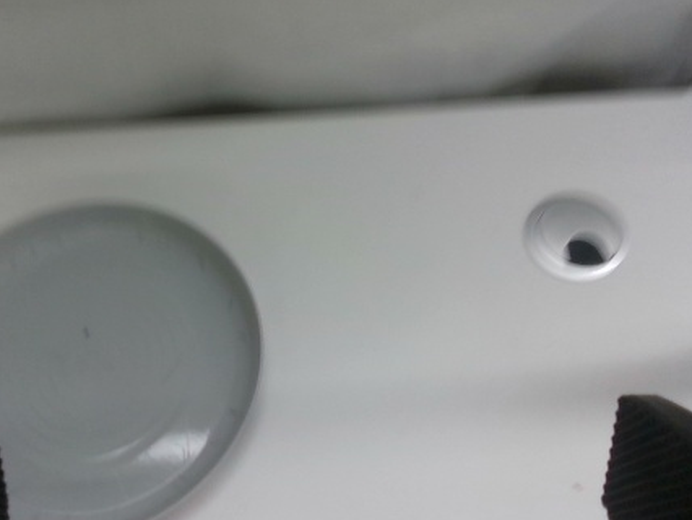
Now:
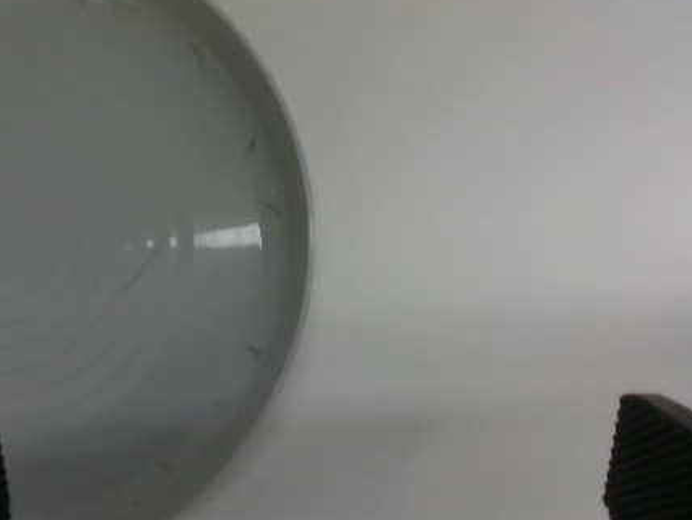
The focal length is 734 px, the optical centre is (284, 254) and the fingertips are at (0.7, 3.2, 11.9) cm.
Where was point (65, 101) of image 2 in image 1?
[129, 288]
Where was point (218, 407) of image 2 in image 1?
[212, 445]
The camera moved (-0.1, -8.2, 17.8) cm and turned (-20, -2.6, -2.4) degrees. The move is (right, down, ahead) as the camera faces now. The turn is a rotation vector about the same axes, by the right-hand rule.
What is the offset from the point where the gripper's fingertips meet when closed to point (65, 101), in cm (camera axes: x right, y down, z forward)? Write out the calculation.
Match in image 1: (129, 288)
Lens distortion: small
Corrected for the turn = (129, 288) rotated by (20, 2.6, 2.4) degrees = (161, 19)
Disparity in x = 161 - 65 = 96 px
Pixels from centre = 161 - 284 = -123 px
Depth = (focal length · move right - pixels from centre · move ahead) / disparity = (734 · (-0.1) - (-123) · 17.8) / 96 = (-73.4 - (-2189.4)) / 96 = 2116 / 96 = 22.0 cm
Right of the camera = (x - centre x) · depth / focal length = (65 - 284) · 22.0 / 734 = -6.6 cm
Down from the camera = (y - centre y) · depth / focal length = (101 - 254) · 22.0 / 734 = -4.6 cm
From the fingertips = (right, down, depth) - fingertips = (-6.6, -4.6, 22.0) - (0.7, 3.2, 11.9) = (-7.3, -7.8, 10.1) cm
Between the fingers? no
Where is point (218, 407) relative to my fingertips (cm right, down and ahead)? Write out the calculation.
Match in image 1: (212, 445)
Lens distortion: small
Corrected for the turn = (212, 445) rotated by (20, 2.6, 2.4) degrees = (245, 182)
Disparity in y = 182 - 407 = -225 px
Pixels from centre = 182 - 254 = -72 px
Depth = (focal length · move down - pixels from centre · move ahead) / disparity = (734 · (-8.2) - (-72) · 17.8) / (-225) = (-6018.8 - (-1281.6)) / (-225) = -4737.2 / (-225) = 21.1 cm
Right of the camera = (x - centre x) · depth / focal length = (218 - 284) · 21.1 / 734 = -1.9 cm
Down from the camera = (y - centre y) · depth / focal length = (407 - 254) · 21.1 / 734 = 4.4 cm
From the fingertips = (right, down, depth) - fingertips = (-1.9, 4.4, 21.1) - (0.7, 3.2, 11.9) = (-2.6, 1.2, 9.2) cm
Between the fingers? no
